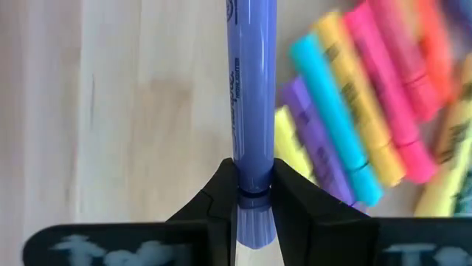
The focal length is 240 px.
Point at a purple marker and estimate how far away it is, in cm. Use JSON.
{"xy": [251, 88], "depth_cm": 8.4}
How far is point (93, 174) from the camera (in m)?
0.18
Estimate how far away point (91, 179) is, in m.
0.19
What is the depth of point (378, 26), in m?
0.15
